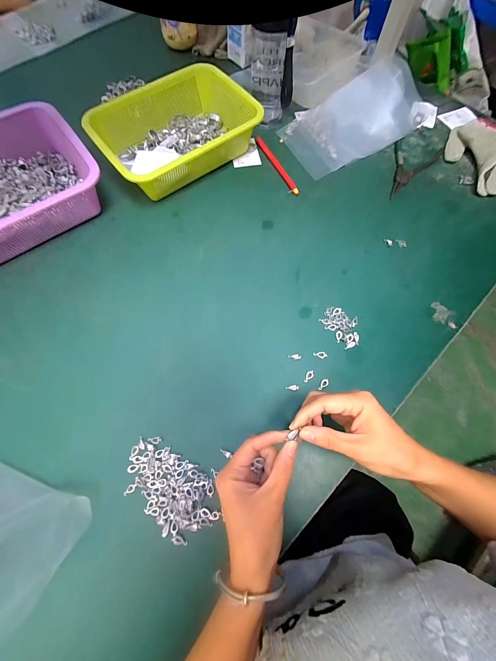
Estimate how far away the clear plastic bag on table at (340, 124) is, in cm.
52.9
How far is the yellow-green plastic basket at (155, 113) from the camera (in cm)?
48.0
